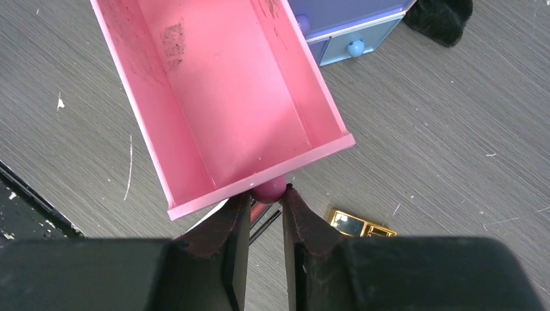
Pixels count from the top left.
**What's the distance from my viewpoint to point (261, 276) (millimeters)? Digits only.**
333

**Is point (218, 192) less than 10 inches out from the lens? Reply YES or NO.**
YES

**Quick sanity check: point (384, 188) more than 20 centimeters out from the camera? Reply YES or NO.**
YES

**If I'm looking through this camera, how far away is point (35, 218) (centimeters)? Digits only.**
33.4

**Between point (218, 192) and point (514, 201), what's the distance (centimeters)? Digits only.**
39.7

